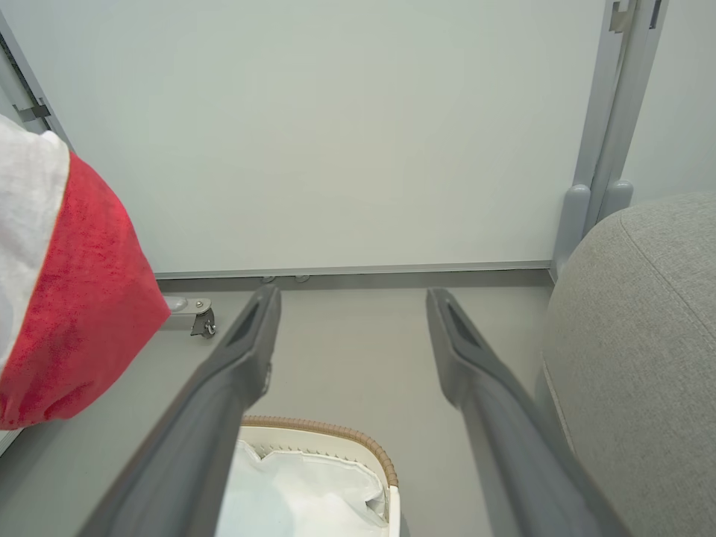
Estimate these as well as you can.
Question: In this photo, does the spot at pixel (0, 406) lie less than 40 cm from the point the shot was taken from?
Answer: Yep.

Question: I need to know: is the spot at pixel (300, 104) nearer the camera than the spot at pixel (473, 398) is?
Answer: Nope.

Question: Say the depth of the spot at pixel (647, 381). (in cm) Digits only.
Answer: 28.0

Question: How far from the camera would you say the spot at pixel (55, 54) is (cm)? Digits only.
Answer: 59.1

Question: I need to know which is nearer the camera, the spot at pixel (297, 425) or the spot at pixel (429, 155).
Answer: spot at pixel (297, 425)

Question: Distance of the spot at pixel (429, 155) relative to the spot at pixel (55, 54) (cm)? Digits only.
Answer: 67.5

